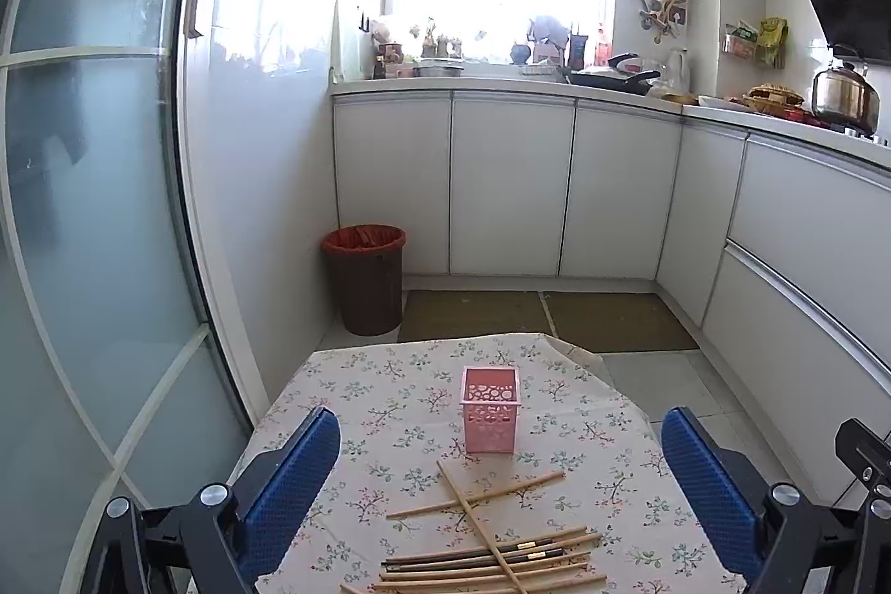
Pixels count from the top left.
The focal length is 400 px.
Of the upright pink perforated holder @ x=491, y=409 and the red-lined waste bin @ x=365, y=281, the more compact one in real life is the upright pink perforated holder.
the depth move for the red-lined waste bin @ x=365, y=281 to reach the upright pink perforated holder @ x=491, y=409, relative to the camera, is closer
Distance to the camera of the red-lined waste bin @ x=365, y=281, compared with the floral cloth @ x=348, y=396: farther.
